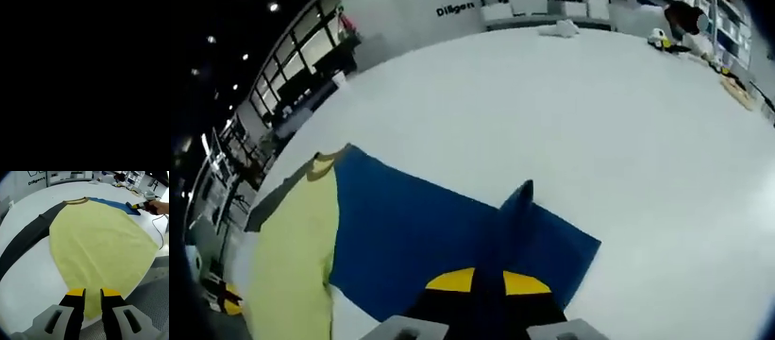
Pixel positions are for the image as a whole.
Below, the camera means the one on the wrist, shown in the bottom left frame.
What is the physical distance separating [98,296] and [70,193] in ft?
1.843

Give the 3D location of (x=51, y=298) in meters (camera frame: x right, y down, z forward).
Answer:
(-0.075, 0.092, 0.131)

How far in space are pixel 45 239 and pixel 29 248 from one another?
5.7 centimetres

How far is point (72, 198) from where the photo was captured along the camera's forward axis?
1.059 feet

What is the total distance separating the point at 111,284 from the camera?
15.1cm

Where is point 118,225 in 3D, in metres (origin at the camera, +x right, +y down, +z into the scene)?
(0.124, -0.111, 0.238)

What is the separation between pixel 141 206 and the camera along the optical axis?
25.3 cm

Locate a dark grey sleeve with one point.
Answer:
[23, 241]

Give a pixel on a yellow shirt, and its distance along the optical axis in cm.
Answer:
(97, 241), 19.8 cm

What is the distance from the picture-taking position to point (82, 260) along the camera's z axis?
0.172m

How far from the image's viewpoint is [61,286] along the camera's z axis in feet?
0.475

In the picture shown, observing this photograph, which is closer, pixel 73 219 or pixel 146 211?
pixel 73 219

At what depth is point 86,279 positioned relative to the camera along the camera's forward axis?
154mm

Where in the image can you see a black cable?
(159, 230)

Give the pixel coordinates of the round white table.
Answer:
(30, 283)

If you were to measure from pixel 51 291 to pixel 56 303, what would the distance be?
0.028 m

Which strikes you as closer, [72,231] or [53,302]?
[53,302]

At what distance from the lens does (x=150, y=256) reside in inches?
7.49

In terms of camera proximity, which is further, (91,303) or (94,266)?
(94,266)

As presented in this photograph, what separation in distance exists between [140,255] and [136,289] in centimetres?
11.0

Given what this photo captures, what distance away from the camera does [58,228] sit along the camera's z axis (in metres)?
0.211
